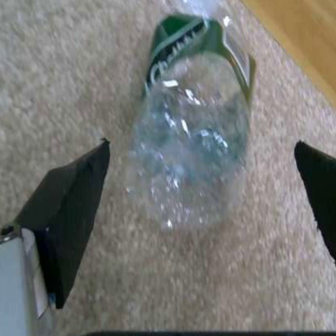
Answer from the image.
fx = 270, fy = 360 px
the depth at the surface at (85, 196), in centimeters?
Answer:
10.0 cm
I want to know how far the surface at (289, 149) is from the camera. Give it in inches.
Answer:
8.5 in
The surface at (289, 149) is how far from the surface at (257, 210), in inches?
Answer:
2.6 in
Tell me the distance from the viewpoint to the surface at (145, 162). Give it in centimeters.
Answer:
15.6 cm
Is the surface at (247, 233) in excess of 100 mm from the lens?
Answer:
Yes
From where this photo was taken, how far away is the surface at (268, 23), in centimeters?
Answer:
27.2 cm
